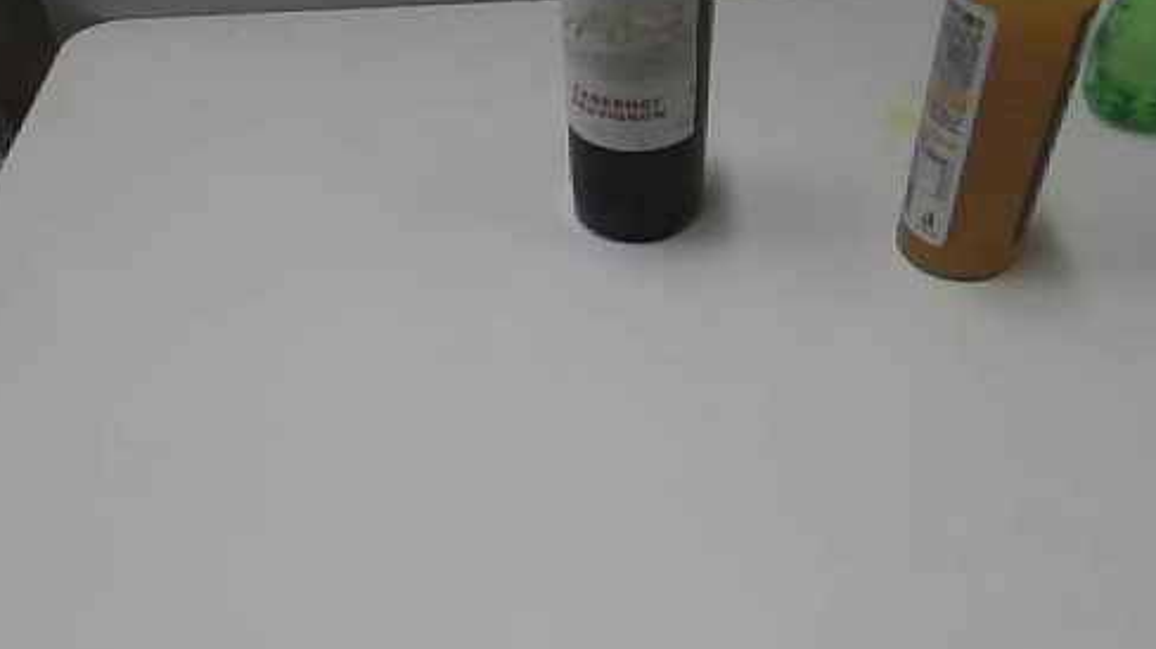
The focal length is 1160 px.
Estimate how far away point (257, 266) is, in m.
0.538
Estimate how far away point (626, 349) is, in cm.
48.4
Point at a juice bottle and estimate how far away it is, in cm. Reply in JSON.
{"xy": [1012, 20], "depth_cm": 40.8}
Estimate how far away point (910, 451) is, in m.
0.436
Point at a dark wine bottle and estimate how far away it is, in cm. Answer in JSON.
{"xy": [633, 20], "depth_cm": 43.4}
